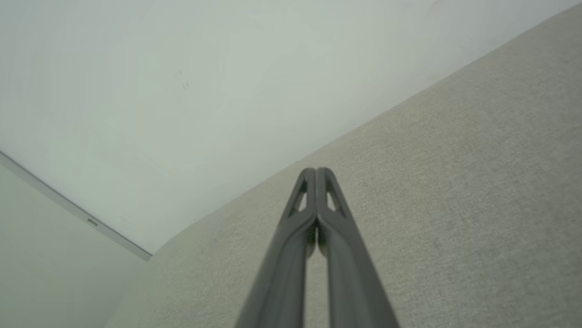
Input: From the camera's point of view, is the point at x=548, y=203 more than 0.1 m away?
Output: Yes
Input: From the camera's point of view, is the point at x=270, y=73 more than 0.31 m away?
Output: Yes
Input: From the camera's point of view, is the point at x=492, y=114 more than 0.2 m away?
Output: Yes
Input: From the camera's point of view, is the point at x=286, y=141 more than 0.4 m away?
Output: Yes
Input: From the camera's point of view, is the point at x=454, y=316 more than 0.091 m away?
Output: Yes
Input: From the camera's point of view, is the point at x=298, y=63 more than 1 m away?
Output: No
